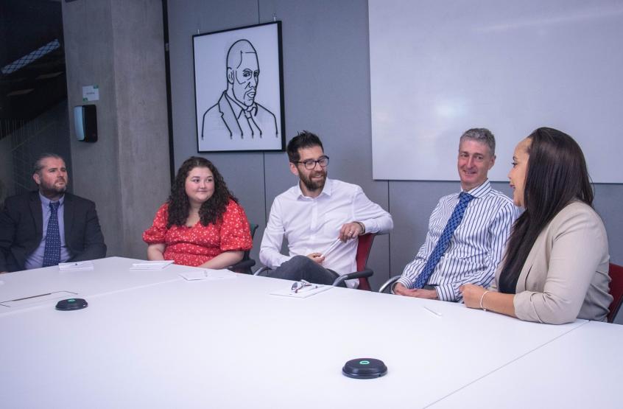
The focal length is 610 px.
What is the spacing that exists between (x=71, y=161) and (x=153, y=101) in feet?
5.34

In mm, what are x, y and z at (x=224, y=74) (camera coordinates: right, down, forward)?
(-760, -1129, 5281)

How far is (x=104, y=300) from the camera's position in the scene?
2.51 meters

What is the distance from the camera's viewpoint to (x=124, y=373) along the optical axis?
162 cm

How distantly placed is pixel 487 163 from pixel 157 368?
213cm

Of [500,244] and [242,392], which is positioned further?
[500,244]

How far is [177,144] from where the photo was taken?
5.80m

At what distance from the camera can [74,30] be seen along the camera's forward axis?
5.79m

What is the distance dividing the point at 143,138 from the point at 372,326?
4.24 metres

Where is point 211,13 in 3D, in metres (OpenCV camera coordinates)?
(-0.88, -1.69, 5.38)

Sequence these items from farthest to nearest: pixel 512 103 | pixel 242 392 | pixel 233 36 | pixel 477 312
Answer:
1. pixel 233 36
2. pixel 512 103
3. pixel 477 312
4. pixel 242 392

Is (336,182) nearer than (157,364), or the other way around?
(157,364)

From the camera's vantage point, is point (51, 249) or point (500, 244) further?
point (51, 249)

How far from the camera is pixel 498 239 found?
3.03 meters

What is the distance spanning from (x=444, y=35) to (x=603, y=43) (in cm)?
100

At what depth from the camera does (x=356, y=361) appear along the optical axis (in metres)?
1.57

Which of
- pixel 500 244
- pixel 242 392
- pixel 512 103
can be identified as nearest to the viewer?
pixel 242 392

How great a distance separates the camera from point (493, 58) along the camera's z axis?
3.86 meters

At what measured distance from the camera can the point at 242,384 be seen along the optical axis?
59.1 inches

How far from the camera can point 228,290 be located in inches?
103

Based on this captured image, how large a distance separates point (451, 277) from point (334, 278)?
0.65 m

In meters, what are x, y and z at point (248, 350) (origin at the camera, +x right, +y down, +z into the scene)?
(-0.18, 0.43, 1.78)

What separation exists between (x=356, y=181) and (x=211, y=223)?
1.30 metres
